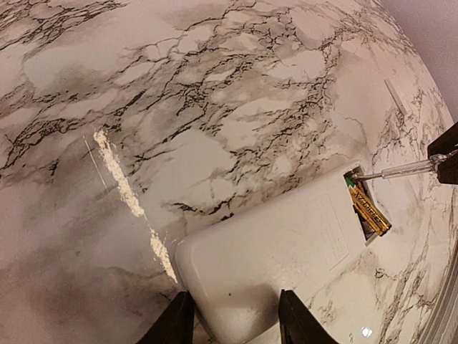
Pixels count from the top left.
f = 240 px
(1) sideways and vertical correction to aim the gripper at the orange-gold battery at pixel (369, 213) in centimetres? Round it. Spell it out.
Solution: Eight centimetres to the right and one centimetre up
(2) Give the along-axis distance from the fingertip plane to the orange-gold battery at pixel (369, 213). (in centimetres) Round it. Spell it out.
Solution: Five centimetres
